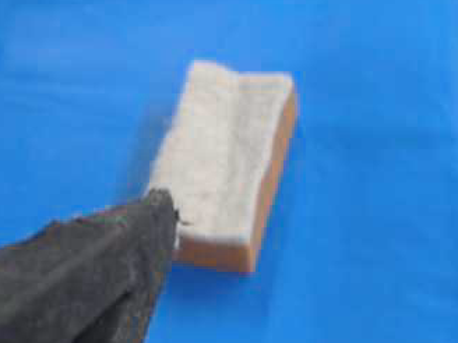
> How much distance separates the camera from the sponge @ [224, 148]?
~42.6 centimetres
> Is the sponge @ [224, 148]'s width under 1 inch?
nope
